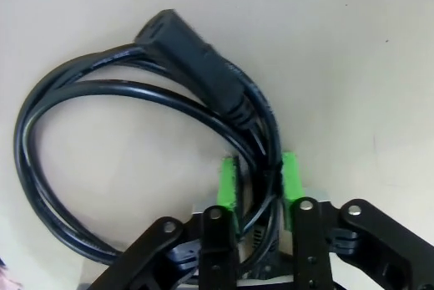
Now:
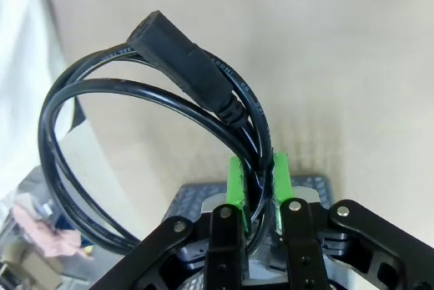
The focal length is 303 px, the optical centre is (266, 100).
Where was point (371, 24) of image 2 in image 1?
[381, 38]
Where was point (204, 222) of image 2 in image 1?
on the gripper
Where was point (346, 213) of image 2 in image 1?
on the gripper
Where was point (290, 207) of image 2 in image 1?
on the gripper
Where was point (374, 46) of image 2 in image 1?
[383, 81]
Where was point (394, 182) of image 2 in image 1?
hidden
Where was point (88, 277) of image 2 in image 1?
out of view
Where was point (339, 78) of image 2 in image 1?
[313, 143]
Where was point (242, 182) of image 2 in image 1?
on the gripper
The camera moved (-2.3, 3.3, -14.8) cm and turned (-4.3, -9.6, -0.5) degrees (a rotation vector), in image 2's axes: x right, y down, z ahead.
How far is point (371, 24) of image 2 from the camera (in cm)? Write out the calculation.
In image 1: (381, 38)
Lens distortion: too large to triangulate
Depth by eye ≈ 27.1 cm
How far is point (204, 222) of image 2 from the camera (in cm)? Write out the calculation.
In image 1: it moves with the camera, so can't triangulate
Depth by eye ≈ 10.3 cm
